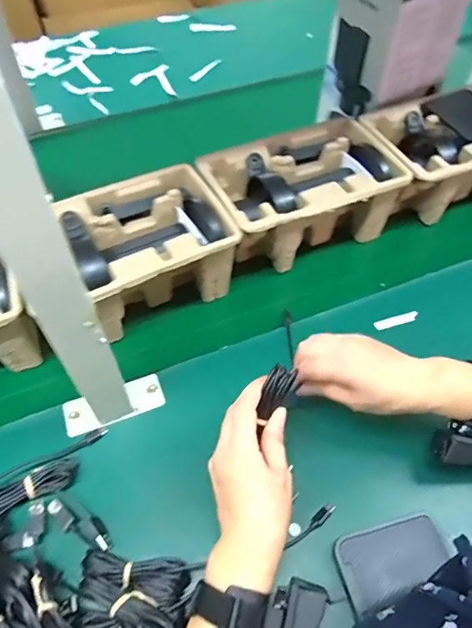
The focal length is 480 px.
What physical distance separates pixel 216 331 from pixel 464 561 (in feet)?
1.245

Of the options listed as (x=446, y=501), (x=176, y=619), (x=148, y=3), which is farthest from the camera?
(x=148, y=3)

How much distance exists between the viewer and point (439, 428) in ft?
1.532

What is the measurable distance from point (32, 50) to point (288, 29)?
1.712ft

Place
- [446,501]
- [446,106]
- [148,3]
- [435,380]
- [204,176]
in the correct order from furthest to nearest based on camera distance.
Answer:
[148,3] → [446,106] → [204,176] → [446,501] → [435,380]

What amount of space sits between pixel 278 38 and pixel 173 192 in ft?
2.190

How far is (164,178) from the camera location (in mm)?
563

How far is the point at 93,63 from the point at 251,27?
0.349 m

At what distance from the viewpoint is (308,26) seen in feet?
3.219

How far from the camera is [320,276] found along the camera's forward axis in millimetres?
638

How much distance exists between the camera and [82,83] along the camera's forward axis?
870mm

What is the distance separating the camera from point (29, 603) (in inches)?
14.24

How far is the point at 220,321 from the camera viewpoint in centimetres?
60.5

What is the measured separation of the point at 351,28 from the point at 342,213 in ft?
0.854

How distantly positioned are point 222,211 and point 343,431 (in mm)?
273

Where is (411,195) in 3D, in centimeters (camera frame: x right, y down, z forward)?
(23.0, -15.6, 62.5)

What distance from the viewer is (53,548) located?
0.424 meters

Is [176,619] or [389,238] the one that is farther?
[389,238]

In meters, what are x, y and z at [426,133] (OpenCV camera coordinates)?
(0.249, -0.236, 0.623)

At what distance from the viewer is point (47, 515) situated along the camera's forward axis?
438 mm

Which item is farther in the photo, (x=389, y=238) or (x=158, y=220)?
(x=389, y=238)

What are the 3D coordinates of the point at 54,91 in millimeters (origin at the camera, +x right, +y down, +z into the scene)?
(-318, -392, 837)

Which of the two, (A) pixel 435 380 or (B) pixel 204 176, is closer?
(A) pixel 435 380
